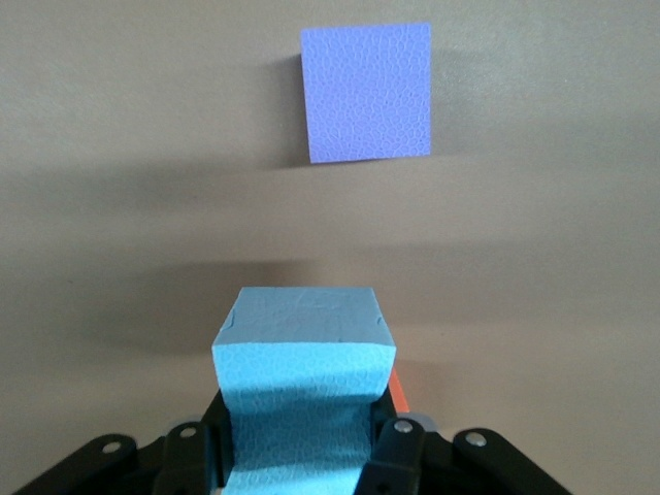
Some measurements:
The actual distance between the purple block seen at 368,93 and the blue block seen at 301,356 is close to 0.123 m.
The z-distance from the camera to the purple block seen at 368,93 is 0.183 m.
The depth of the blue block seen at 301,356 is 0.122 m.
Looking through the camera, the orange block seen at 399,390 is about 0.282 m away.
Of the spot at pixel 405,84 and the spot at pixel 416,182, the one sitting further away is the spot at pixel 416,182.
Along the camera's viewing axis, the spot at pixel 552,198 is 0.269 m out.
